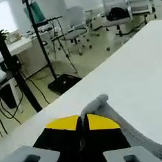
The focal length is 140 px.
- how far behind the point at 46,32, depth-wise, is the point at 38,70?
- Approximately 0.95 m.
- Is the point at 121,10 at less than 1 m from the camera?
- No.
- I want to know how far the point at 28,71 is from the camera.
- Approximately 2.69 m.
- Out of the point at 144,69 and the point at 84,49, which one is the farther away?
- The point at 84,49.
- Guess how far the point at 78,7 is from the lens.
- Approximately 2.85 m.
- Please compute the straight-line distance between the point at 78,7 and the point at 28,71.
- Approximately 1.88 m.
